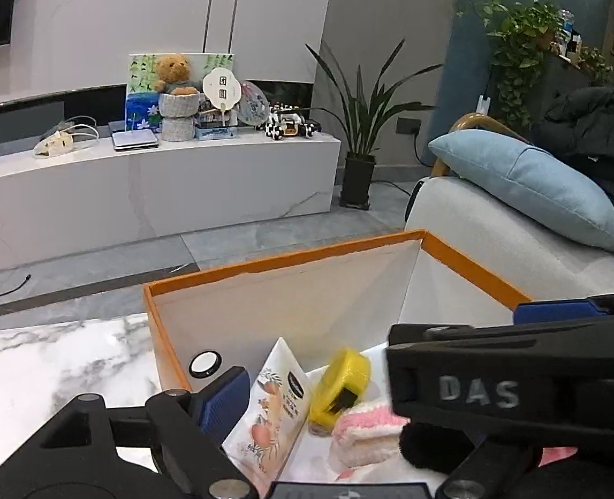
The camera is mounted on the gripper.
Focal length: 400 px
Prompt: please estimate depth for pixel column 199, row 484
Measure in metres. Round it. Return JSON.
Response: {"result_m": 0.06}

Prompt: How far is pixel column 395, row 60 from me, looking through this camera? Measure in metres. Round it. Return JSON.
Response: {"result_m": 1.65}

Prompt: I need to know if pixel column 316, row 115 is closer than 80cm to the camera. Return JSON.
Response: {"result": false}

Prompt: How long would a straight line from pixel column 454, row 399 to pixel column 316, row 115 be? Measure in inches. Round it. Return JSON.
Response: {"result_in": 65}

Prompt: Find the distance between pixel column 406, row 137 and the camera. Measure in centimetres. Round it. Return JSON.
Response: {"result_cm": 196}

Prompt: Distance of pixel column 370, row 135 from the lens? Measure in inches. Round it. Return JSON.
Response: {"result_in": 62}

